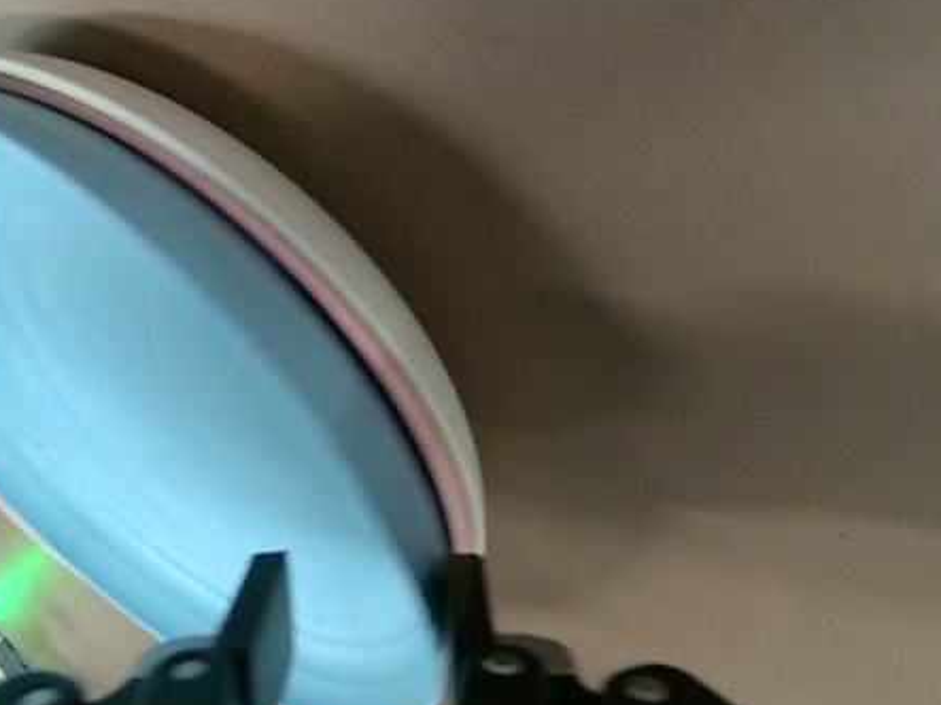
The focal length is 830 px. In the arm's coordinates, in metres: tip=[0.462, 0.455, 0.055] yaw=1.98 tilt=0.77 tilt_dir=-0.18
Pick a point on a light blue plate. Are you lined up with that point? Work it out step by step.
Light blue plate: at (120, 364)
Where the gripper would land, going straight down: (474, 417)
Error right in the picture ≈ -0.098 m
Error up in the picture ≈ -0.012 m, ignoring height (the point only appears above the landing spot because of the viewpoint)
Picture right, in the arm's axes = (cos(yaw), sin(yaw)) = (cos(1.98), sin(1.98)) = (-0.398, 0.917)
Picture up, in the arm's axes = (-sin(yaw), cos(yaw)) = (-0.917, -0.398)
Move = error right × picture right + error up × picture up = -0.098 × (-0.398, 0.917) + (-0.012) × (-0.917, -0.398) = (0.050, -0.085) m
Goal = tip + move = (0.462, 0.455) + (0.050, -0.085) = (0.512, 0.370) m
Length of the move = √(0.050² + (-0.085)²) = 0.099 m
Lined up (within 0.02 m)? 0.099 ≥ 0.02, so no
